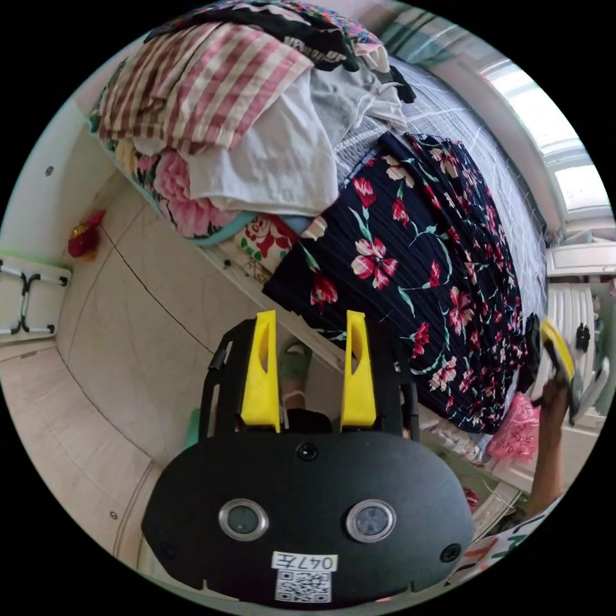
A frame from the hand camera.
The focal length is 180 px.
How far away from the viewer does the spot at pixel (x=417, y=307) sit (m)? Answer: approximately 0.24 metres
How far apart are the spot at pixel (x=254, y=163) and the spot at pixel (x=330, y=296) in real space, point to point (m)? Answer: approximately 0.18 metres
How far is the spot at pixel (x=254, y=163) from me, looking through this camera (m)? Answer: approximately 0.15 metres
